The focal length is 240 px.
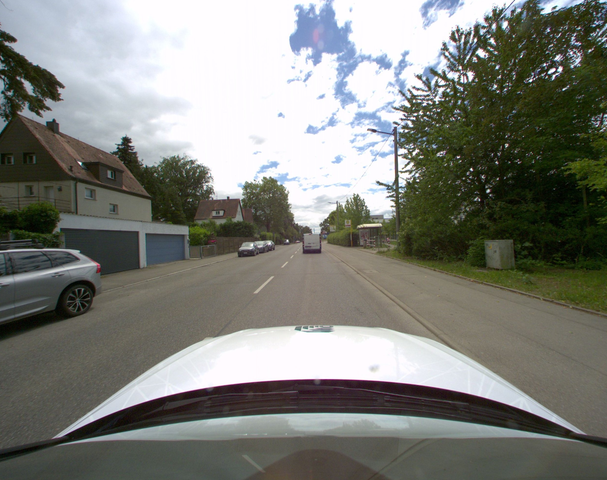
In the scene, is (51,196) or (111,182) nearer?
(51,196)

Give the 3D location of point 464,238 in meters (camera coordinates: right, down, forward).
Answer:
(7.42, -0.05, 10.63)

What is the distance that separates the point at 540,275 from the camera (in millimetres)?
6910

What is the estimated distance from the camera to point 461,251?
1116 centimetres

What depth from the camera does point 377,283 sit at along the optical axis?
7.40 metres

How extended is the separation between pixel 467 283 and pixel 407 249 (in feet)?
25.2

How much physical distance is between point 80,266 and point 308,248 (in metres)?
17.4

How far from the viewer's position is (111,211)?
23.8 meters

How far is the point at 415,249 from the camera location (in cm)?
1322

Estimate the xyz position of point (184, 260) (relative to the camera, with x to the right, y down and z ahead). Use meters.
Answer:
(-10.44, 1.75, 21.16)

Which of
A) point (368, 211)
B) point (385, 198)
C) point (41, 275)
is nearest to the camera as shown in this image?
point (41, 275)

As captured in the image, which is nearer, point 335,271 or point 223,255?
point 335,271

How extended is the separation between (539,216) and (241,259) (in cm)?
1897

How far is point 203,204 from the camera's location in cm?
5748

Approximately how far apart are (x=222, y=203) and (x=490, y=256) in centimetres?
5684

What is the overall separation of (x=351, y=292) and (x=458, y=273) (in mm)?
4407

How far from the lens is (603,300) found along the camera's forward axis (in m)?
4.19

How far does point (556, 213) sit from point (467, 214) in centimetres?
323

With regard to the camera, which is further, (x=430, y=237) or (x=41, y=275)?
(x=430, y=237)

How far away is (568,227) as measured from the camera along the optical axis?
8.61m

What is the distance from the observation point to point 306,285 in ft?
24.4

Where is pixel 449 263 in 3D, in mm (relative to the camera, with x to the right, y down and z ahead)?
(6530, 1046, 10363)

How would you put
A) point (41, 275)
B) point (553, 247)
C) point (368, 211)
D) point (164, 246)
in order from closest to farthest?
point (41, 275), point (553, 247), point (164, 246), point (368, 211)
